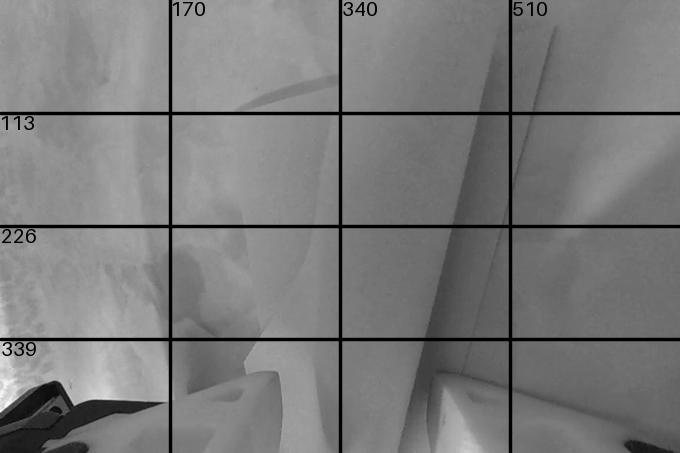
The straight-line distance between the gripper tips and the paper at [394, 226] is 3.8 cm.
